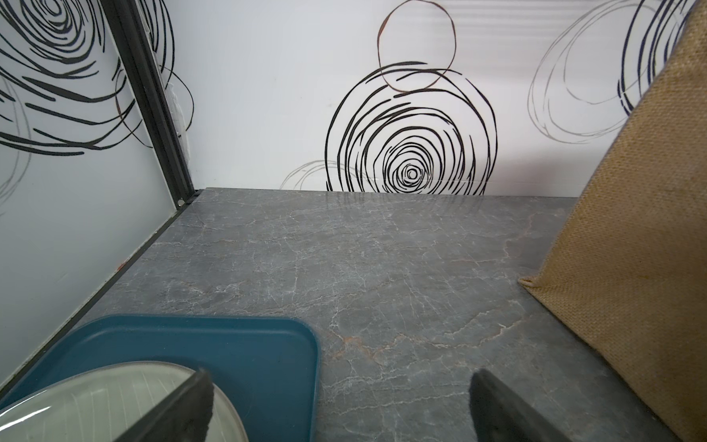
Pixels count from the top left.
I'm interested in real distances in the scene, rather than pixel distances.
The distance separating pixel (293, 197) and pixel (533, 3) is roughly forty-five centimetres.
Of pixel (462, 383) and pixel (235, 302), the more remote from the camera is pixel (235, 302).
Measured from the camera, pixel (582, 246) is twenty-five centimetres away.
